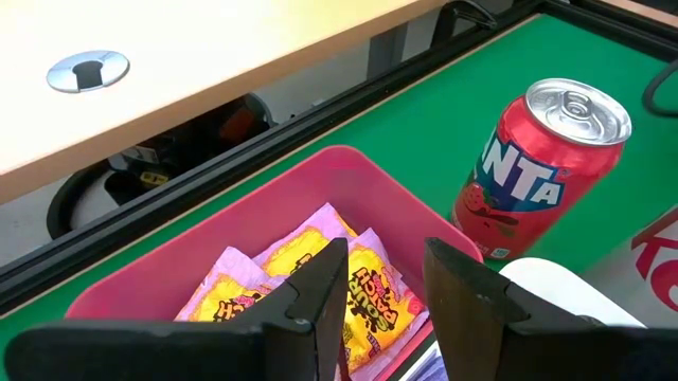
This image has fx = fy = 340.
Tell me the distance from the camera to the pink bin @ (x=244, y=229). Answer in centimetres.
21.7 centimeters

What's the range from the camera to the point at (x=66, y=174)? Answer in centimetres.
29.7 centimeters

Under 10 centimeters from the camera, the point at (x=304, y=163)?
No

